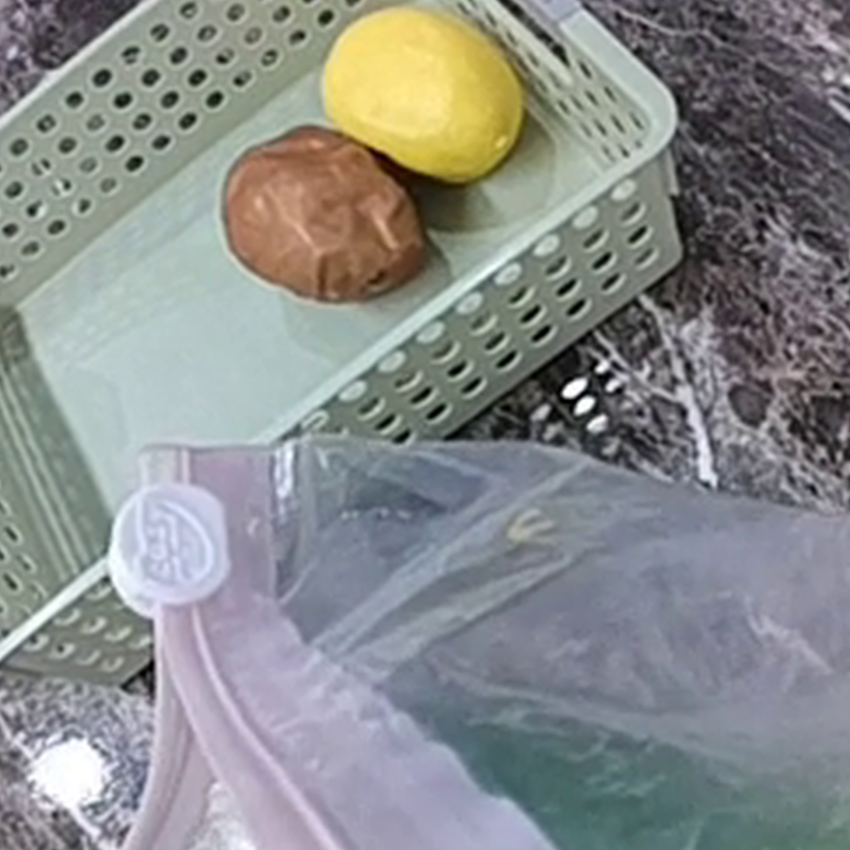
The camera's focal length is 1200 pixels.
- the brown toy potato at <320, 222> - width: 8 centimeters
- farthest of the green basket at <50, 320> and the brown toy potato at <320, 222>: the green basket
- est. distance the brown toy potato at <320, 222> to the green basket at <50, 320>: 17 centimeters
